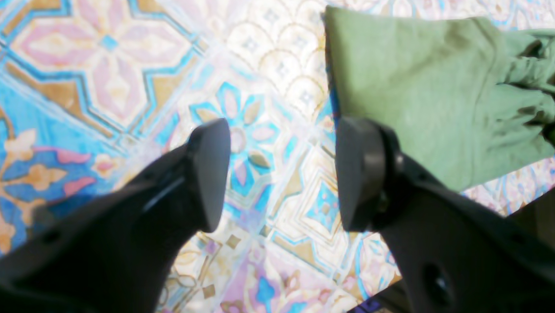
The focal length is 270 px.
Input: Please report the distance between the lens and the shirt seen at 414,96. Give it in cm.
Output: 22.4 cm
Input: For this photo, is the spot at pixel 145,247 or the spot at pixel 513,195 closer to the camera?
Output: the spot at pixel 145,247
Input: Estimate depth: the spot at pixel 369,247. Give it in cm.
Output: 22.7 cm
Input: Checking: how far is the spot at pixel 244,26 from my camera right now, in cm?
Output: 18.5 cm
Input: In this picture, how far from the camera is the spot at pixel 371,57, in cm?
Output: 20.8 cm
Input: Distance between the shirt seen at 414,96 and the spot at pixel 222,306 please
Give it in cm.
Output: 22.1 cm
